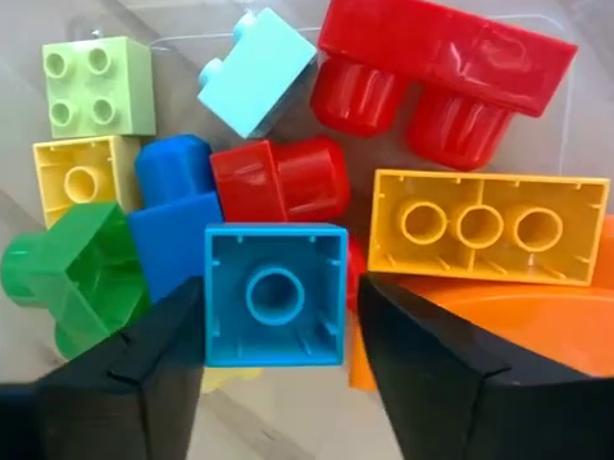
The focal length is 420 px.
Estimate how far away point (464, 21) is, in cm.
10.7
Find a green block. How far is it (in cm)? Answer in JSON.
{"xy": [95, 69], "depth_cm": 14.1}
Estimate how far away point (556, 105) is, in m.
0.14
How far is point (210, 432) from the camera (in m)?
0.18
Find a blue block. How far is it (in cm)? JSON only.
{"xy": [274, 263], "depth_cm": 9.8}
